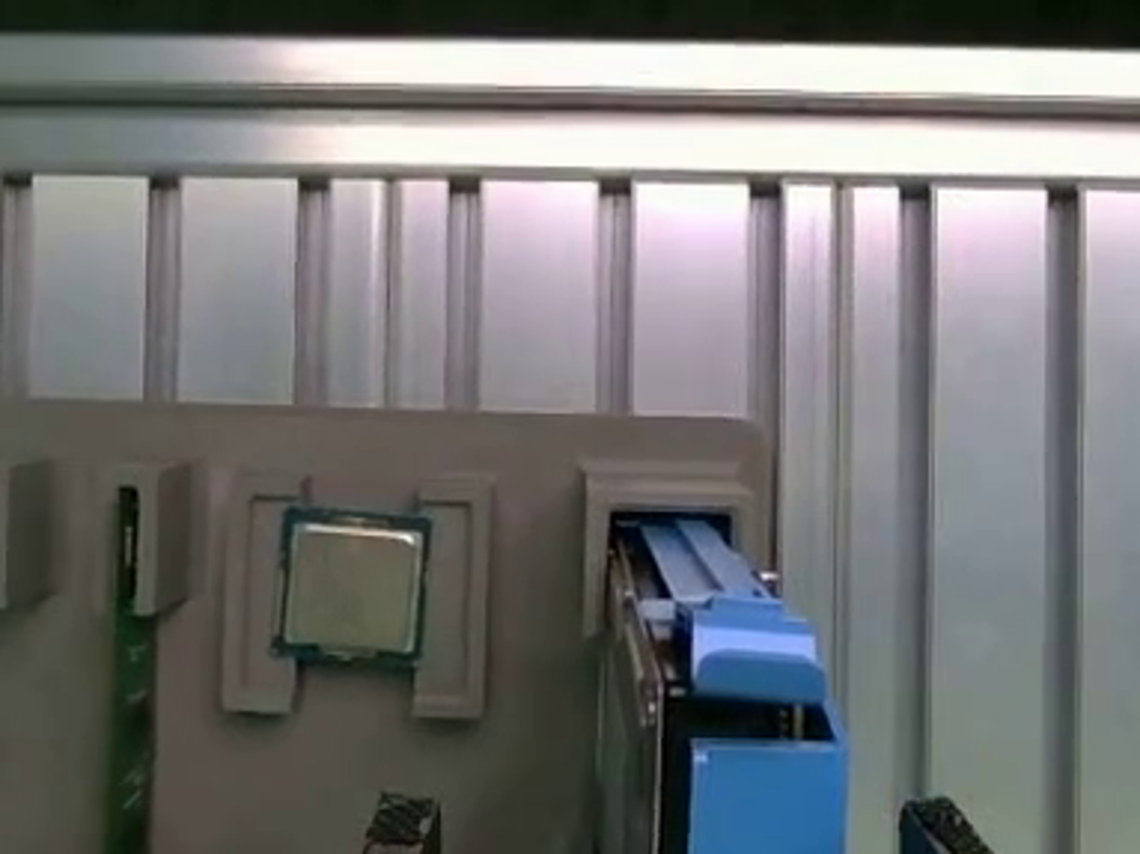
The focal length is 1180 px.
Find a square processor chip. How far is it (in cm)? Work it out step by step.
Location: (349, 587)
Edges: (347, 662), (357, 514)
Size in pixels = √((357 − 347)² + (662 − 514)²) = 148 px
Physical size ≈ 3.6 cm
Distance from the camera = focal length × physical size / size in pixels = 1180 × 3.6 / 148 = 28.7 cm
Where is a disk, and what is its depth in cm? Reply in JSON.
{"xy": [718, 790], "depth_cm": 15.1}
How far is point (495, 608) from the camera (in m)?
0.297
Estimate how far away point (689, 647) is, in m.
0.168
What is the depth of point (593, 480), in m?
0.286
